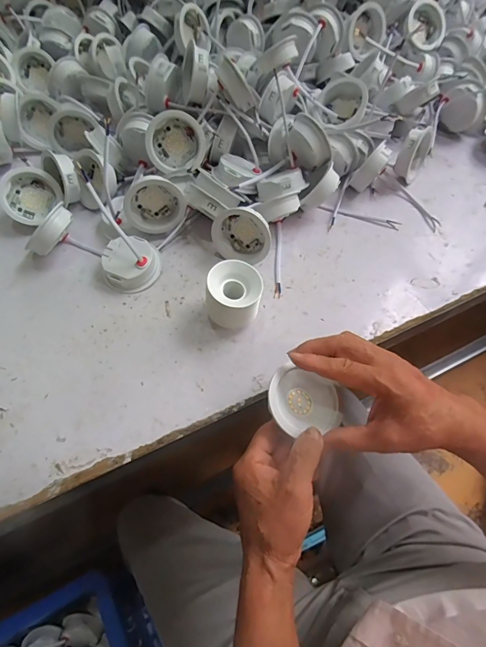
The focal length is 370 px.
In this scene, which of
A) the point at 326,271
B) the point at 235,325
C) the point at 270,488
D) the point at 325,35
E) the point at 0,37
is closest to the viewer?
the point at 270,488

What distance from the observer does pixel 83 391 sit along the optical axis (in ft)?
1.256

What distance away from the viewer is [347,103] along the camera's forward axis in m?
0.513

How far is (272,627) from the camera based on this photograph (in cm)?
25.7

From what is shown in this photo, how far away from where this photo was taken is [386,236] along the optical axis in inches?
19.16

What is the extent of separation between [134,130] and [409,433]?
0.462m

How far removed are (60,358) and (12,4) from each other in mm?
666

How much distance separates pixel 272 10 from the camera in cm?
59.5

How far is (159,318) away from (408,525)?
37.8 centimetres

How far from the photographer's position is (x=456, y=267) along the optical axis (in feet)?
1.514

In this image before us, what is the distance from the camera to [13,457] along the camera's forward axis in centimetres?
34.8

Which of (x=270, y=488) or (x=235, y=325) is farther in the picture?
(x=235, y=325)

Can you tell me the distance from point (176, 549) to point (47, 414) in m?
0.268

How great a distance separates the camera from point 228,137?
0.504m

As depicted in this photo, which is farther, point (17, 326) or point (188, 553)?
point (188, 553)

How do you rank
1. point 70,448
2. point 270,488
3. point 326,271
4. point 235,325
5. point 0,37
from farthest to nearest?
point 0,37 > point 326,271 > point 235,325 > point 70,448 > point 270,488

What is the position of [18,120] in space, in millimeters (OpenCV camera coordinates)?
(-323, -292, 536)

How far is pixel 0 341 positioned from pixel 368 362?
15.12 inches

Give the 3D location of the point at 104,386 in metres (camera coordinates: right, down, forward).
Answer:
(-0.144, 0.066, 0.386)

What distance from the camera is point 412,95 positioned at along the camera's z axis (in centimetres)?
53.9

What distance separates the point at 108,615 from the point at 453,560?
492 mm

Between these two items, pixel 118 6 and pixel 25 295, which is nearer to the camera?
pixel 25 295

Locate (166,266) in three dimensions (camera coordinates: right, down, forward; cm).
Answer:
(-9.4, -7.1, 46.2)
